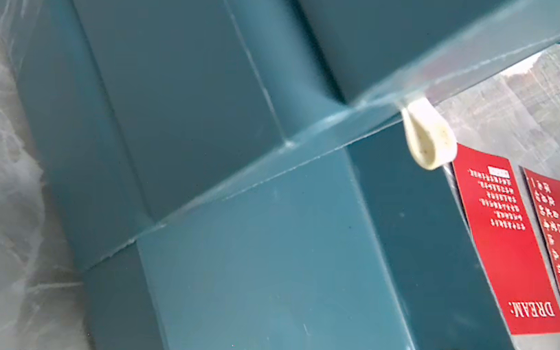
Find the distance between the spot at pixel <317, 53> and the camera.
7.9 centimeters.

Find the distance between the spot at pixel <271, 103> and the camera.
8.2 centimeters.

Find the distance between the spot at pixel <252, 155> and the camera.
9.1 centimeters.

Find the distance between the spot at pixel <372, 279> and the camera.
28.8 centimeters.

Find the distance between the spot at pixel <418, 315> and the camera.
28.6 centimeters.

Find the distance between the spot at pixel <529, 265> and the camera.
41.3 centimeters.

